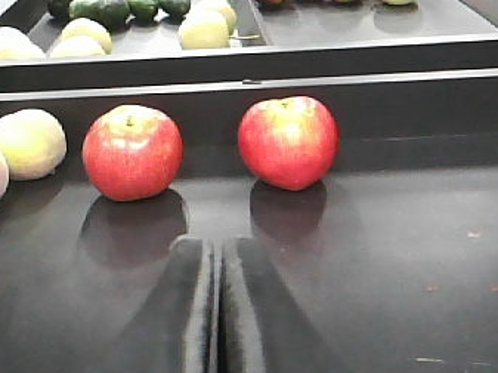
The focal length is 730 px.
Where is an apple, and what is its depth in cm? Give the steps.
Position in the image: (288, 135)
Edge pixels: (238, 143), (337, 143)
Apparent size = 337 - 238 = 99 px
Physical size ~ 9.7 cm
Depth = focal length * physical size / apparent size = 730 * 9.7 / 99 = 71.5 cm
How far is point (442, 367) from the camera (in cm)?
48.6
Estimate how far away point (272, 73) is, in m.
0.911
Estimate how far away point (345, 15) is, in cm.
128.7
